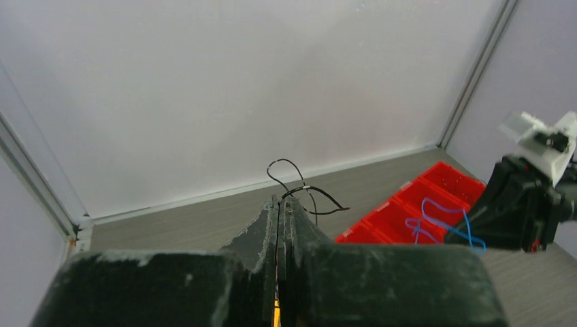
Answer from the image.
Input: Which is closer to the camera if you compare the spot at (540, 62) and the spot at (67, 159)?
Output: the spot at (67, 159)
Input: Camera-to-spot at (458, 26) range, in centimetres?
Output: approximately 78.3 cm
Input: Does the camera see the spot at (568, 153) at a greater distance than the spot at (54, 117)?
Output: no
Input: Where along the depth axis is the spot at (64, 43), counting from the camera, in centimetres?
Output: approximately 50.9 cm
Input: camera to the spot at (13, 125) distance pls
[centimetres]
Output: approximately 55.8 cm
